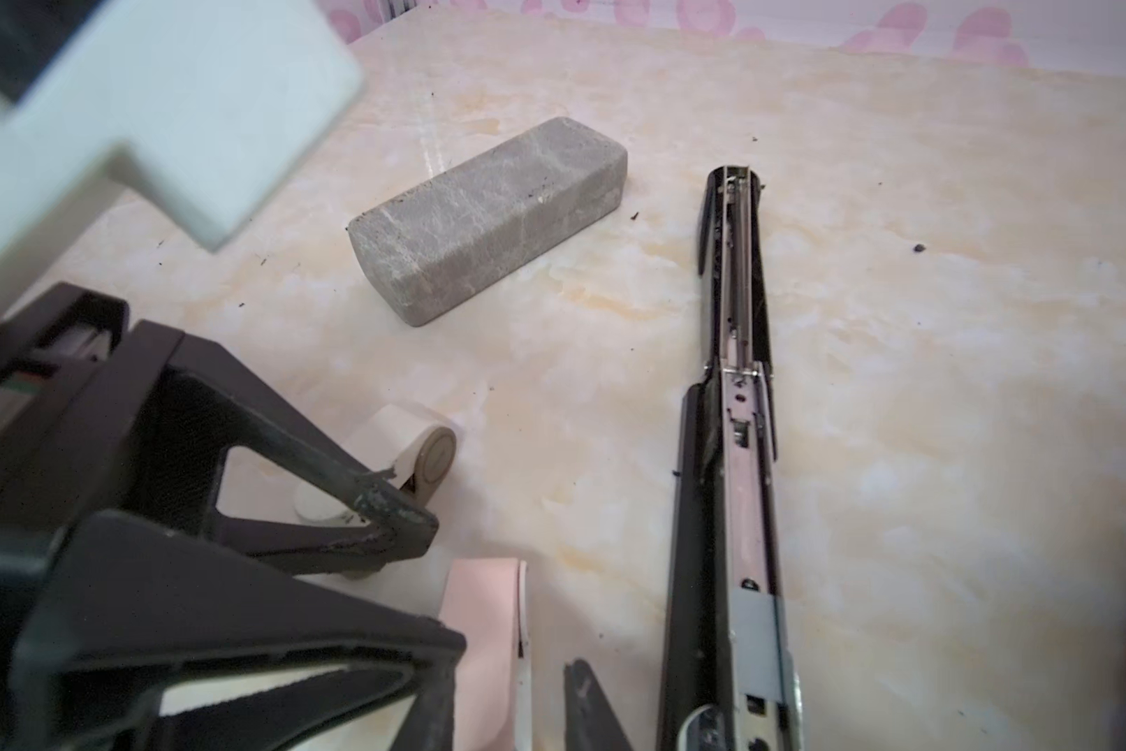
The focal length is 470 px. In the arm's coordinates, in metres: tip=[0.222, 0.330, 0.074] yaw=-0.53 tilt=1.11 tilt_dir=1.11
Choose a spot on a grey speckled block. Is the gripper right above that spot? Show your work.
Grey speckled block: pixel (436, 242)
Where the gripper would land: (517, 710)
Offset right in the image: about -0.038 m
Offset up in the image: about 0.197 m
Image right, in the arm's axes = (cos(yaw), sin(yaw)) = (cos(-0.53), sin(-0.53)) = (0.863, -0.506)
Image up, in the arm's axes = (-sin(yaw), cos(yaw)) = (0.506, 0.863)
Move = offset right * image right + offset up * image up = -0.038 * (0.863, -0.506) + 0.197 * (0.506, 0.863) = (0.067, 0.189) m
Goal = tip + move = (0.222, 0.330) + (0.067, 0.189) = (0.289, 0.519) m
Length of the move = sqrt(0.067^2 + 0.189^2) = 0.201 m
Lined up (within 0.02 m)? 0.201 >= 0.02, so no
